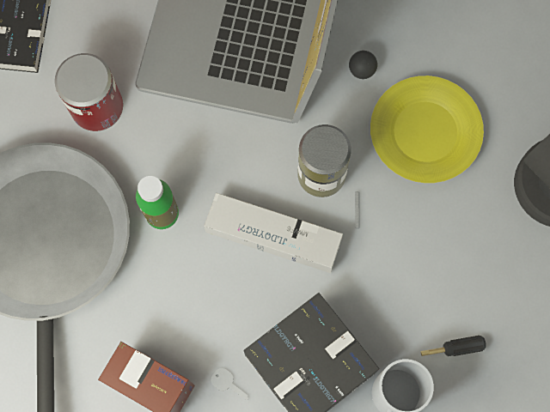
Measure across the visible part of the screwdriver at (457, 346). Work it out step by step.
Real size ~ 8.3 cm
Edges: (421, 353), (485, 342)
Size in pixels = sqrt((485 - 421)**2 + (353 - 342)**2) = 65 px
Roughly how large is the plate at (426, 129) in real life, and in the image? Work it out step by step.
Real size ~ 15.4 cm
Edges: (370, 129), (483, 129)
Size in pixels = 483 - 370 = 113 px
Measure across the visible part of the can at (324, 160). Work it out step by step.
Real size ~ 6.3 cm
Edges: (298, 158), (348, 163)
Size in pixels = sqrt((348 - 298)**2 + (163 - 158)**2) = 50 px
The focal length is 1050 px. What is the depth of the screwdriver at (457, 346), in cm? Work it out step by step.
Depth = focal length * real size / size in pixels = 1050 * 8.3 / 65 = 134.1 cm
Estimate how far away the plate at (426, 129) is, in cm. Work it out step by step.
Depth = focal length * real size / size in pixels = 1050 * 15.4 / 113 = 143.1 cm
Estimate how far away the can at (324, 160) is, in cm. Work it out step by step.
Depth = focal length * real size / size in pixels = 1050 * 6.3 / 50 = 132.3 cm
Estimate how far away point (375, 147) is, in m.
1.425
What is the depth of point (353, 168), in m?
1.435
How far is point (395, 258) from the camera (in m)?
1.403
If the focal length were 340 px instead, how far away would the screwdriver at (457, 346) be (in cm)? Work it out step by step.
Depth = focal length * real size / size in pixels = 340 * 8.3 / 65 = 43.4 cm
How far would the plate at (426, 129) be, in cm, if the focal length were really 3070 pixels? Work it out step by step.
Depth = focal length * real size / size in pixels = 3070 * 15.4 / 113 = 418.4 cm
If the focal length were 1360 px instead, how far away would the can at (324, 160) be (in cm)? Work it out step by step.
Depth = focal length * real size / size in pixels = 1360 * 6.3 / 50 = 171.4 cm
